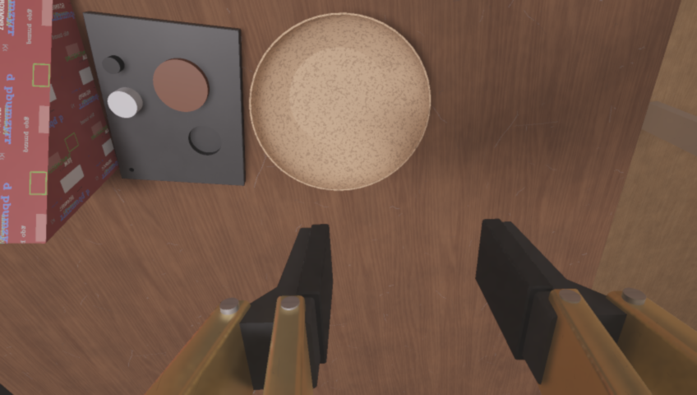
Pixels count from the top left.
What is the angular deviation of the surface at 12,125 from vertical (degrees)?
57
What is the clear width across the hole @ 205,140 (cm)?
3
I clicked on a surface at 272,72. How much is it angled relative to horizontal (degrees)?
46
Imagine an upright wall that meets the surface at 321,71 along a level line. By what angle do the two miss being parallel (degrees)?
90
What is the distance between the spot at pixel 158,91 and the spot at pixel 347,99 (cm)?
15
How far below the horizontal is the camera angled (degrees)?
57
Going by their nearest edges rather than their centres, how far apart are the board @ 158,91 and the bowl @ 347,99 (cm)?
2
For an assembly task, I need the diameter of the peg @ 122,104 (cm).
2
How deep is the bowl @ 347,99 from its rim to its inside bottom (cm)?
3
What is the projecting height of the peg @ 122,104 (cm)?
1
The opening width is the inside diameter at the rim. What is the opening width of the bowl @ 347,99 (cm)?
14
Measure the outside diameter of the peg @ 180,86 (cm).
4
